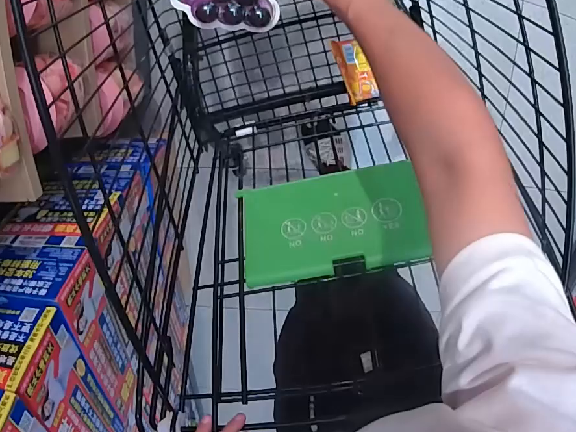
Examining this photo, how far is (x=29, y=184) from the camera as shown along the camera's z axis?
0.481 meters

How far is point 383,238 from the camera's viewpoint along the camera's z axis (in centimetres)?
48.1

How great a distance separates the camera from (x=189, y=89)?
0.644 meters

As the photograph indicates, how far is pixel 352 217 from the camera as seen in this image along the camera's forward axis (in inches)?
20.05

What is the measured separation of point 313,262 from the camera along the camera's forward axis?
485 mm

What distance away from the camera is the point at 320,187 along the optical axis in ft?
1.800

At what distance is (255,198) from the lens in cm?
56.4

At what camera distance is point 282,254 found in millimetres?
499

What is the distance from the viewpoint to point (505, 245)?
0.219 meters
